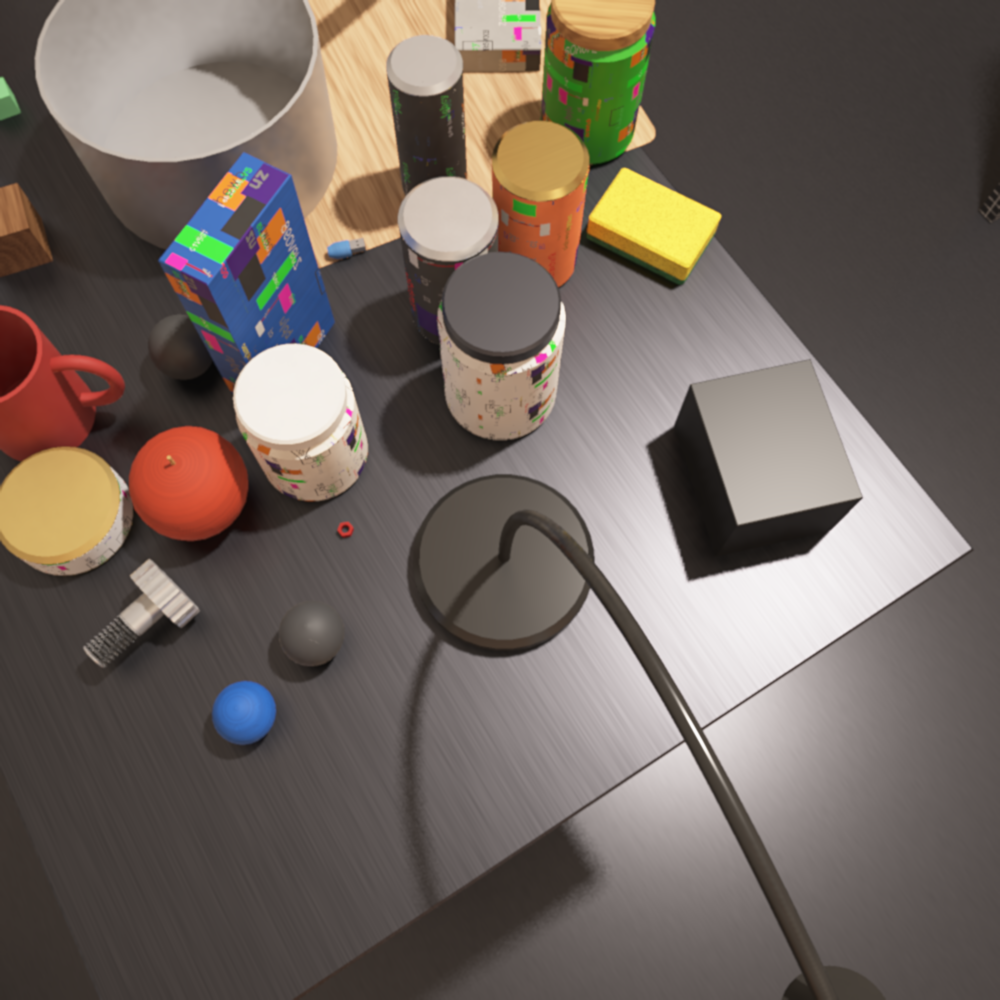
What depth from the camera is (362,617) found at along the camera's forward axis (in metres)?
0.686

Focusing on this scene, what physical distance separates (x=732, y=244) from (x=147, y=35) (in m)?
1.241

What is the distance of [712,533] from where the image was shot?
0.696 metres

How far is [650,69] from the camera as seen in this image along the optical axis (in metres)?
1.960

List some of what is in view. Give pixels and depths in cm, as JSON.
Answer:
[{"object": "can", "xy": [442, 240], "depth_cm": 64.8}, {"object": "plug", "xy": [345, 248], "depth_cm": 77.6}]

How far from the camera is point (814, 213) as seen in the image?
1843 millimetres

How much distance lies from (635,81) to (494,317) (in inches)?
9.97

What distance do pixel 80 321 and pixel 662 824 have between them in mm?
1088

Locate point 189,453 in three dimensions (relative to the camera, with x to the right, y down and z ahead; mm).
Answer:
(-202, -30, 652)

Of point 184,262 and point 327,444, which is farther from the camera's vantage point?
point 327,444

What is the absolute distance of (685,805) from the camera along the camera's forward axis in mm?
1478

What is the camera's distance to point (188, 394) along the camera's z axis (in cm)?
74.4

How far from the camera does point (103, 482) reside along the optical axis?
0.682 m

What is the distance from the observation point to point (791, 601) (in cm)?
69.1

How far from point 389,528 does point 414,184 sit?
27.2 cm

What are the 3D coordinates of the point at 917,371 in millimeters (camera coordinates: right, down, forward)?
(723, -222, 1730)

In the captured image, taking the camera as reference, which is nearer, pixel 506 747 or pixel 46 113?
pixel 506 747

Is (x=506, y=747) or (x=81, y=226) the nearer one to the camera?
(x=506, y=747)
